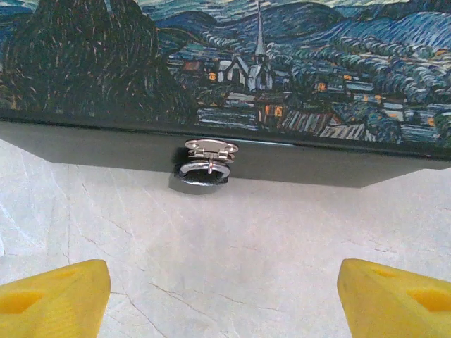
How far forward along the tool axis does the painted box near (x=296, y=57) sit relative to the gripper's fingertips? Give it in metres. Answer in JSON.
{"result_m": 0.068}
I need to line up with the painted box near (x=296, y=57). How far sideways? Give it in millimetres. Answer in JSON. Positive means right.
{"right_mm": 34}
